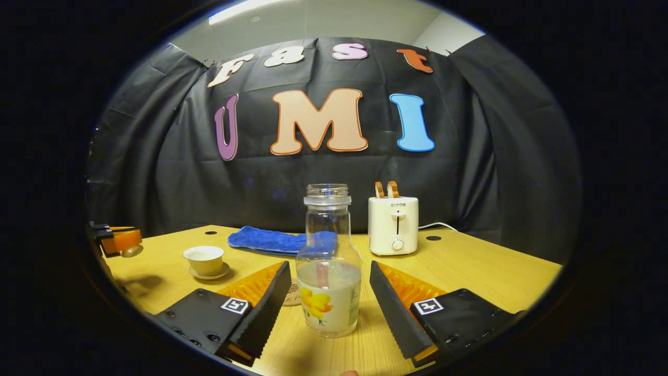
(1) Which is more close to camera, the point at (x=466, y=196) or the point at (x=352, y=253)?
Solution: The point at (x=352, y=253).
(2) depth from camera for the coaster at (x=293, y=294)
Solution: 23.0 cm.
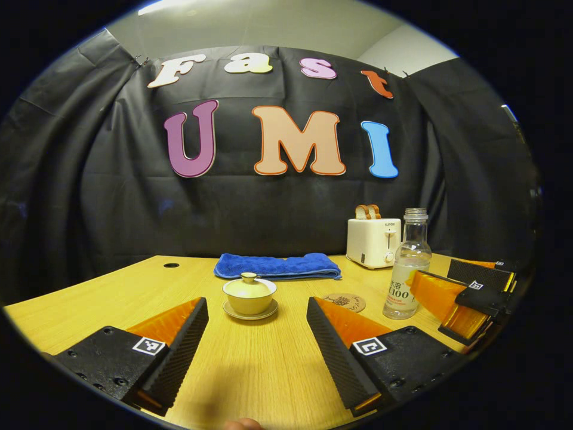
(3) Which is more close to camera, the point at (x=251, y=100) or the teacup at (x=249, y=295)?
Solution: The teacup at (x=249, y=295).
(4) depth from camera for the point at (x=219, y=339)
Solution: 18.7 cm.
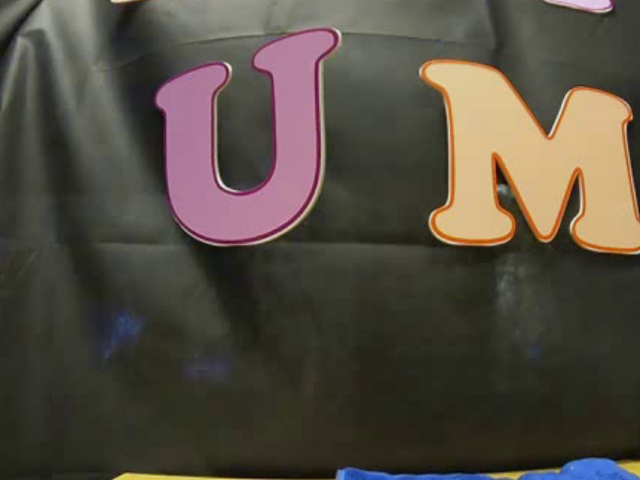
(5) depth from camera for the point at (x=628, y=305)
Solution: 53.8 cm.
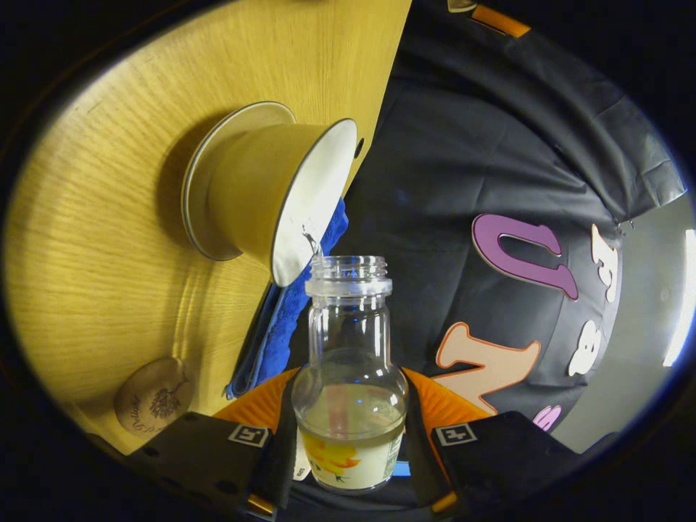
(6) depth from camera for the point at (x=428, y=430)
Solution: 6.3 cm.
